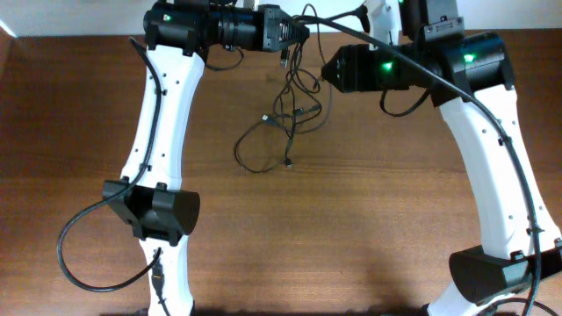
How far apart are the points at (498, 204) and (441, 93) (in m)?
0.133
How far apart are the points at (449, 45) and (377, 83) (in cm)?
15.3
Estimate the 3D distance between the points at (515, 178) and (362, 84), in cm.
23.7
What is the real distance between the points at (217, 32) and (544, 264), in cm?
50.1
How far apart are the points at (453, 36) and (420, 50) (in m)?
0.043
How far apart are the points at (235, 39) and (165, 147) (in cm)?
21.3
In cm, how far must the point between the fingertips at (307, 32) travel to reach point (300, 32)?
1.4
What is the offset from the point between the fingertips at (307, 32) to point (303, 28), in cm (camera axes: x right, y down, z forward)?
-0.8, -0.4, -1.1
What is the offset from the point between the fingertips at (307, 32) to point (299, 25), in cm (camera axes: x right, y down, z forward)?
-1.4, -0.6, -1.6
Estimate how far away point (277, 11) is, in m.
0.595
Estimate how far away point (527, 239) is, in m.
0.410
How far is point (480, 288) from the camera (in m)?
0.456
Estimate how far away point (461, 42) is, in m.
0.434
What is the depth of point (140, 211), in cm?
54.5
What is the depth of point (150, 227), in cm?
55.7
